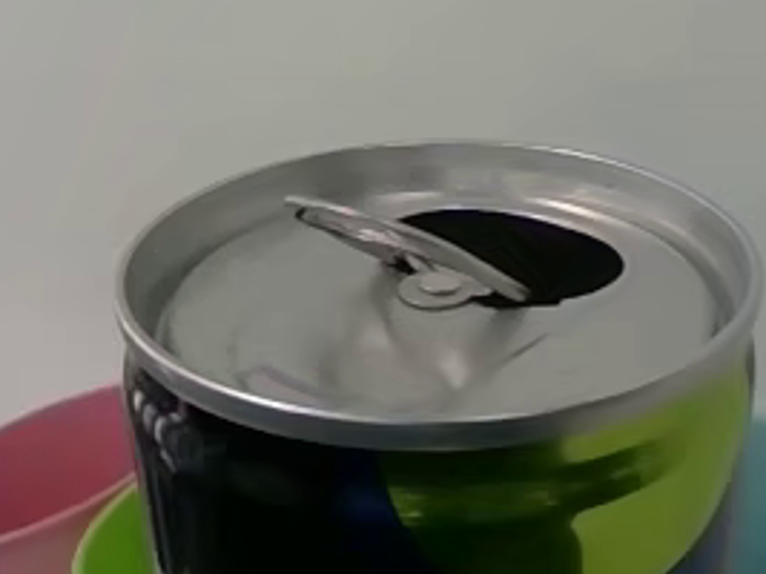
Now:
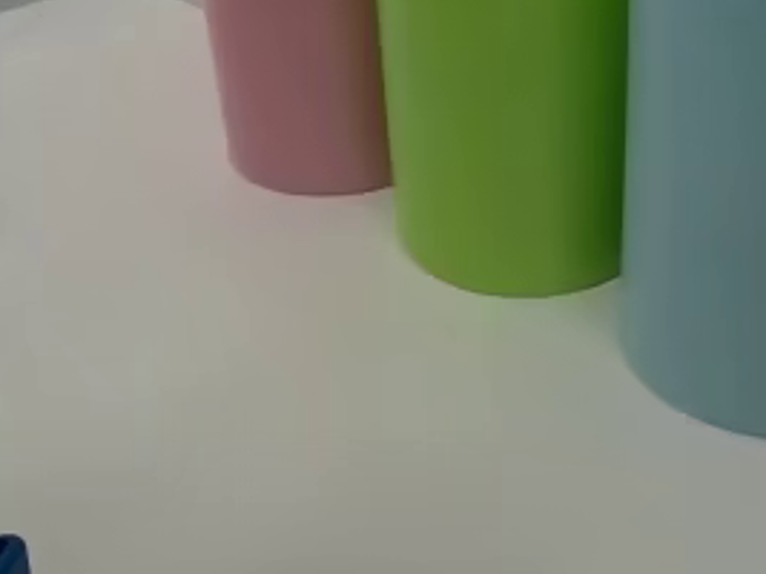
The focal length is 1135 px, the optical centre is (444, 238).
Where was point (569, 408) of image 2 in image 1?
out of view
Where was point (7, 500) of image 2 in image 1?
out of view
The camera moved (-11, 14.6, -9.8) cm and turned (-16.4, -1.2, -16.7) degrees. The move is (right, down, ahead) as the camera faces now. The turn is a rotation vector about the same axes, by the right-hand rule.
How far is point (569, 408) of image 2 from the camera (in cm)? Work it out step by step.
Match in image 1: out of view, so can't triangulate
Estimated depth: about 53.4 cm
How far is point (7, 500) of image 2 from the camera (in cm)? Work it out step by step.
Match in image 1: out of view, so can't triangulate
Estimated depth: about 49.2 cm
